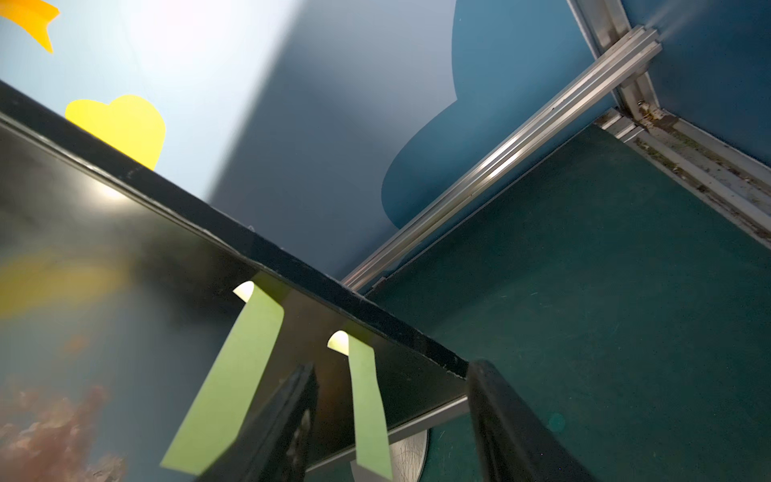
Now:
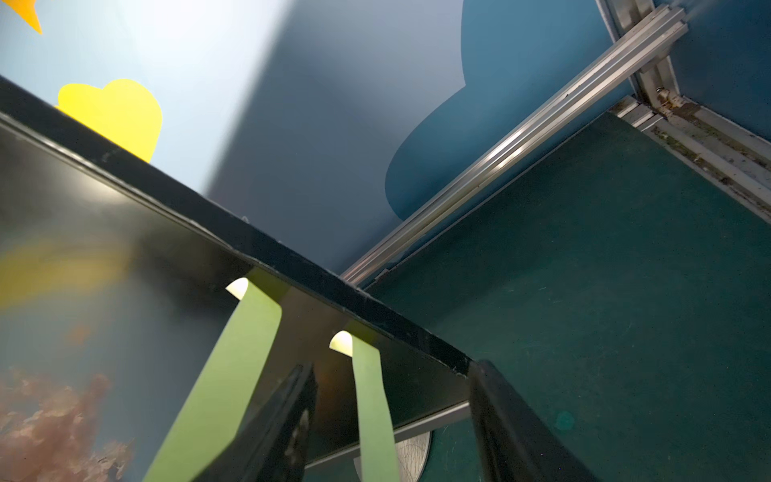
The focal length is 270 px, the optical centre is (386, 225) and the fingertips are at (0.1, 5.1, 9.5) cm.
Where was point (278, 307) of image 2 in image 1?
[280, 308]
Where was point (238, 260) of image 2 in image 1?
[245, 264]
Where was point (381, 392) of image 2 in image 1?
[376, 391]
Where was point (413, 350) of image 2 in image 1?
[407, 350]
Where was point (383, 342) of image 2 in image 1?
[377, 341]
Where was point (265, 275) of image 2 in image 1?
[269, 279]
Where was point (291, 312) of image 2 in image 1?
[292, 313]
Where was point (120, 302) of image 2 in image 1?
[122, 309]
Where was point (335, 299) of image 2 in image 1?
[333, 300]
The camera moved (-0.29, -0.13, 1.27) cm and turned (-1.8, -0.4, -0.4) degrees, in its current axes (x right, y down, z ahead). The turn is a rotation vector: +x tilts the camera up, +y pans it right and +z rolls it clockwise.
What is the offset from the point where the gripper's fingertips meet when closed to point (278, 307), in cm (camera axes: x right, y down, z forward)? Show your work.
In image 1: (280, 308)
Lens distortion: small
Corrected for the turn = (280, 308) rotated by (1.8, 0.4, 0.4) degrees = (283, 298)
Parallax in y = 298 - 307 = -9 px, too small to triangulate
Estimated depth ≈ 11.8 cm
Right of the camera ≈ -4.7 cm
Down from the camera ≈ 3.3 cm
From the fingertips = (right, down, depth) - fingertips = (-4.7, 3.3, 11.8) - (0.1, 5.1, 9.5) = (-4.8, -1.8, 2.3) cm
Between the fingers? no
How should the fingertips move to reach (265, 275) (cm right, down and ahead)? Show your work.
In image 1: (269, 279)
Lens distortion: small
Corrected for the turn = (269, 279) rotated by (1.8, 0.4, 0.4) degrees = (272, 269)
Parallax in x = 272 - 265 = 7 px, too small to triangulate
Estimated depth ≈ 11.2 cm
Right of the camera ≈ -5.0 cm
Down from the camera ≈ 1.9 cm
From the fingertips = (right, down, depth) - fingertips = (-5.0, 1.9, 11.2) - (0.1, 5.1, 9.5) = (-5.1, -3.2, 1.7) cm
Between the fingers? no
